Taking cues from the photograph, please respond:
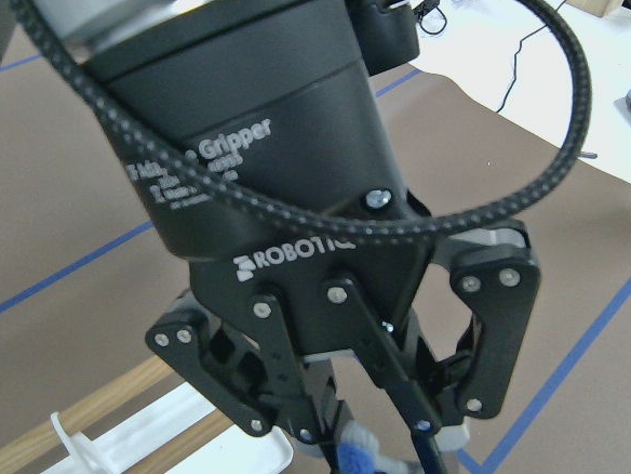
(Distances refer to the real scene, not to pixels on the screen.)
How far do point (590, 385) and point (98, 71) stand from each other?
485mm

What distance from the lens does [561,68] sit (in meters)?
0.949

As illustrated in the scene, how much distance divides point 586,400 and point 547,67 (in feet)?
2.367

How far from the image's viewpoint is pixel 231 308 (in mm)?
137

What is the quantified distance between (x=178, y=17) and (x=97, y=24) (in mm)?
16

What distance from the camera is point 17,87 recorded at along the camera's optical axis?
71.5 cm

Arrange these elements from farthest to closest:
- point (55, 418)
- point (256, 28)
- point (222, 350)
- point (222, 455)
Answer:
point (222, 455)
point (55, 418)
point (222, 350)
point (256, 28)

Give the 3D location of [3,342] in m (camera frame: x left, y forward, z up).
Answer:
(0.293, 0.472, -0.099)

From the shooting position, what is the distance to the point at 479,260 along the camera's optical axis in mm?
116

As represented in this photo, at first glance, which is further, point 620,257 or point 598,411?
point 620,257

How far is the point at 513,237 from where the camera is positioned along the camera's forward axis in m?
0.119

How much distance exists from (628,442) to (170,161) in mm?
472

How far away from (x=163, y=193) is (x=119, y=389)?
9.13 inches

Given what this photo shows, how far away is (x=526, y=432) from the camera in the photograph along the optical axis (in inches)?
16.75

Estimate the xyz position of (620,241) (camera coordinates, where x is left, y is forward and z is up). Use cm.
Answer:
(-34.0, 55.5, -0.5)

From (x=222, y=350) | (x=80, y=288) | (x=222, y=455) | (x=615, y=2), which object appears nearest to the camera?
(x=222, y=350)

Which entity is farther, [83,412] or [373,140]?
[83,412]

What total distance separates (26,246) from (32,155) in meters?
0.149

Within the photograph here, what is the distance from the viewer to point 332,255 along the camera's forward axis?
0.400ft

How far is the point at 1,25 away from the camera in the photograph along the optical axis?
157 mm

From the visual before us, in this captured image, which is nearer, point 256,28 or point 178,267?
point 256,28

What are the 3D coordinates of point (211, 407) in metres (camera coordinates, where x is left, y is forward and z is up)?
(0.090, 0.434, -0.147)

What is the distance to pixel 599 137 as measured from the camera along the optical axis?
82.3cm
